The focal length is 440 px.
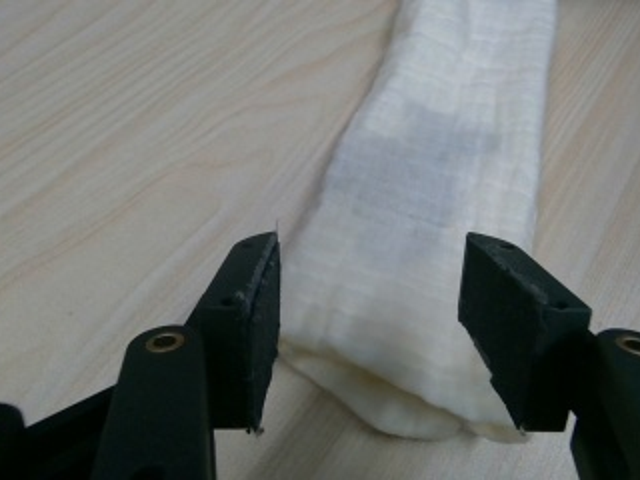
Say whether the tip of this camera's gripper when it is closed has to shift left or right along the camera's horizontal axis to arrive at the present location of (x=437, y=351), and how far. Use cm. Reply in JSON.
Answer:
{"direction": "right", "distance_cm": 2.5}

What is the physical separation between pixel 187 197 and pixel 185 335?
10.9 centimetres

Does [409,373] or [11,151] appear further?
[11,151]

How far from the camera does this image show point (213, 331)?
2.81 inches

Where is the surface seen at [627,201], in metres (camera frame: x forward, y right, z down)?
(0.171, 0.125, -0.016)

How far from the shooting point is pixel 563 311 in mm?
68

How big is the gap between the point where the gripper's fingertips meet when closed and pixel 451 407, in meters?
0.06

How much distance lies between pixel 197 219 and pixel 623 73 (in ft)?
0.69

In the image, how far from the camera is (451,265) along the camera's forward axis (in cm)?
15.7

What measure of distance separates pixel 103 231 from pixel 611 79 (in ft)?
0.77

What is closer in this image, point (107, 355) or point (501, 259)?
point (501, 259)

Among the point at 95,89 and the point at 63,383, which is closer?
the point at 63,383

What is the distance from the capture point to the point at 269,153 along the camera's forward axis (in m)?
0.18

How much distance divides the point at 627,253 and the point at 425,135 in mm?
91

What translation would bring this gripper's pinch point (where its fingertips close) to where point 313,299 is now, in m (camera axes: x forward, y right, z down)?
(0.037, -0.016, 0.013)

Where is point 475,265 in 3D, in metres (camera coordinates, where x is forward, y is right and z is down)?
(0.094, 0.034, 0.005)

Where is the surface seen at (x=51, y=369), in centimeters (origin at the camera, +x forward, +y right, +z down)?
(13.9, -8.5, 4.1)

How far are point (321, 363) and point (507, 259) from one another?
75 mm

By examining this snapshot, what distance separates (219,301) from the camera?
0.242 ft

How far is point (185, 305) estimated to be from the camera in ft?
0.49

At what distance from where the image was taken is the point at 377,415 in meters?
0.13

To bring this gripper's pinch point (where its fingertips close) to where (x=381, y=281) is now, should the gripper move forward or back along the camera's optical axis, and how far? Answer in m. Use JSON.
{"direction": "forward", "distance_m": 0.041}

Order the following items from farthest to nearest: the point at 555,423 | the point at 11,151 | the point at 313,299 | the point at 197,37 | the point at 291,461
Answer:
the point at 197,37, the point at 11,151, the point at 313,299, the point at 291,461, the point at 555,423

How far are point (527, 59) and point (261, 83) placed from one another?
0.426ft

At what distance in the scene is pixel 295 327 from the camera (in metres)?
0.15

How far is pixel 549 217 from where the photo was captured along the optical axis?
16.7 centimetres

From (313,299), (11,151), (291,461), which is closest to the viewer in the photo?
(291,461)
